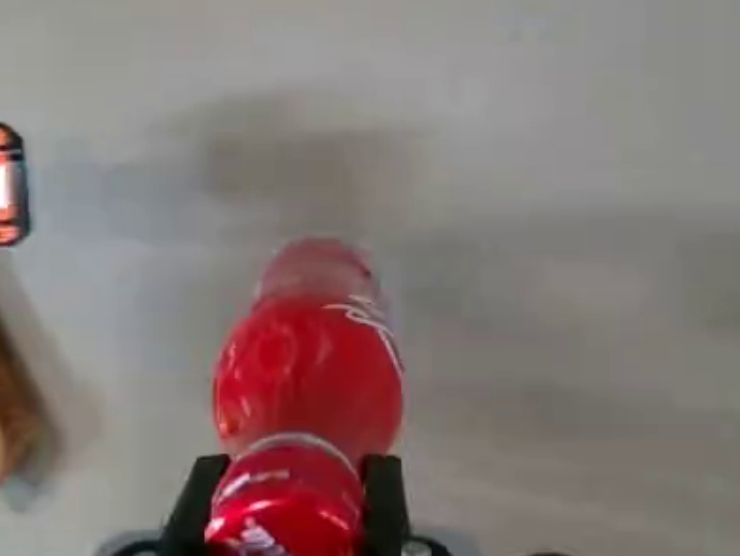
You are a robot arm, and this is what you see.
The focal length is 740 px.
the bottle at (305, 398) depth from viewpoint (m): 0.162
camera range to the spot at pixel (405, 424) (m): 0.538
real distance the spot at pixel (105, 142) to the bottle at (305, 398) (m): 0.598
